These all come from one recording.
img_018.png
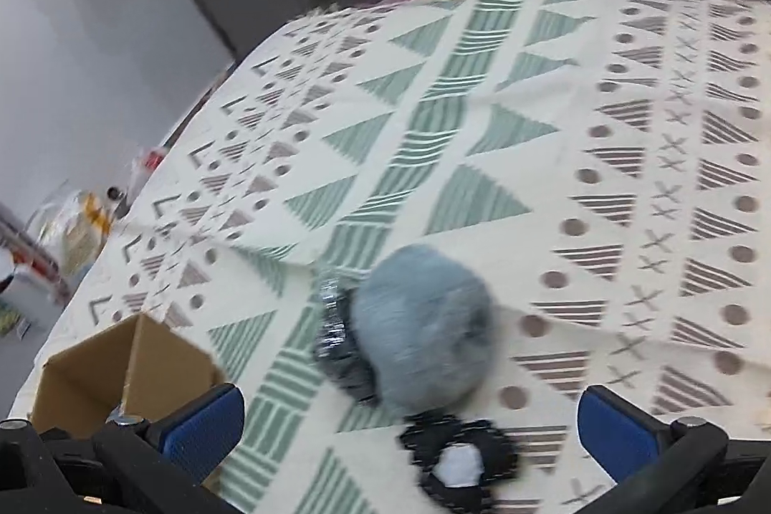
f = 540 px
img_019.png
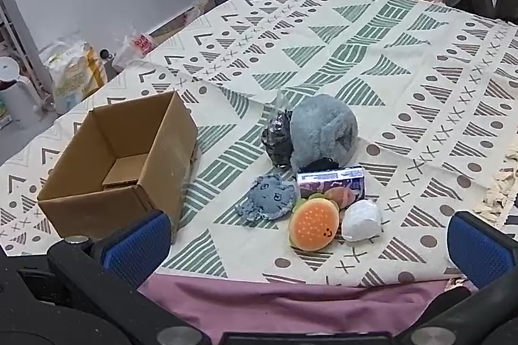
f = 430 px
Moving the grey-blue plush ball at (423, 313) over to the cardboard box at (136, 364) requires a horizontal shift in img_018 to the left.
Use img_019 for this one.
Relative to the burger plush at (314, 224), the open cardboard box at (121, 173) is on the left in the image.
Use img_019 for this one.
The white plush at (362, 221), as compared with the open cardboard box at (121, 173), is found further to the right in the image.
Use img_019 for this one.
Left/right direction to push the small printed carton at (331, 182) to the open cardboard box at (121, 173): left.
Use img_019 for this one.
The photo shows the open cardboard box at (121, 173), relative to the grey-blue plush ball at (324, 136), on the left.
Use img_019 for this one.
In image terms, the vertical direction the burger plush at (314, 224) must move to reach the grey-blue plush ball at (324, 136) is up.
